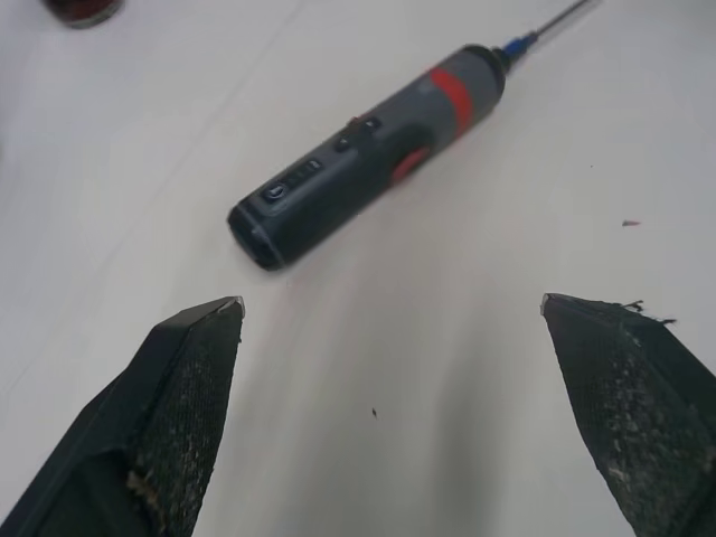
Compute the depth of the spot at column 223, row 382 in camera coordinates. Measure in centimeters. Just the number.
9.0
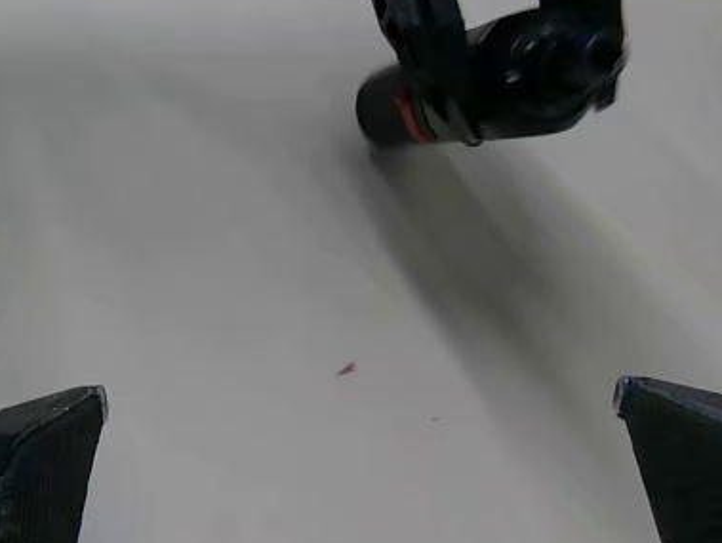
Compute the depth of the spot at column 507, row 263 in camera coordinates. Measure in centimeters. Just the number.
30.3
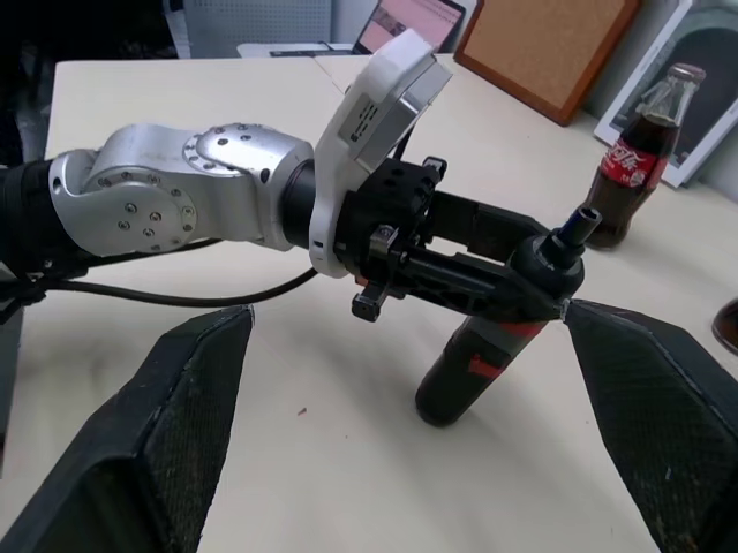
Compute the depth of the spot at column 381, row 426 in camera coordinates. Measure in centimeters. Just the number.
29.1
